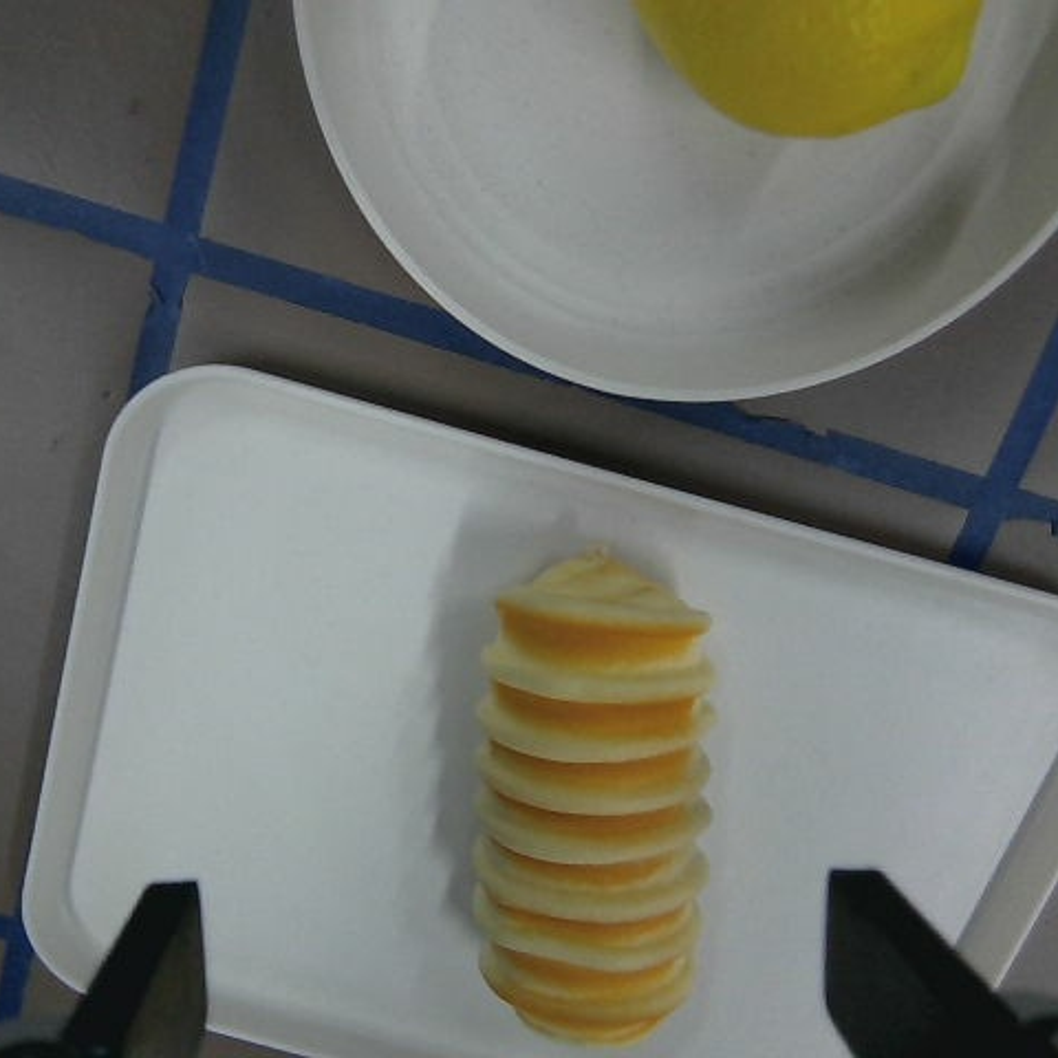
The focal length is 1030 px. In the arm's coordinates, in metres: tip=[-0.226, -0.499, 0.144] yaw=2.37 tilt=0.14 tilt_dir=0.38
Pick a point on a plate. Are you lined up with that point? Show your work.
Plate: at (644, 247)
Where the gripper would land: (502, 632)
Gap right in the picture ≈ 0.039 m
Gap up in the picture ≈ 0.101 m
Picture right, in the arm's axes = (cos(yaw), sin(yaw)) = (cos(2.37), sin(2.37)) = (-0.717, 0.697)
Picture up, in the arm's axes = (-sin(yaw), cos(yaw)) = (-0.697, -0.717)
Move = gap right × picture right + gap up × picture up = 0.039 × (-0.717, 0.697) + 0.101 × (-0.697, -0.717) = (-0.098, -0.045) m
Target = tip + move = (-0.226, -0.499) + (-0.098, -0.045) = (-0.324, -0.544) m
Length of the move = √((-0.098)² + (-0.045)²) = 0.108 m
Lined up (within 0.02 m)? 0.108 ≥ 0.02, so no
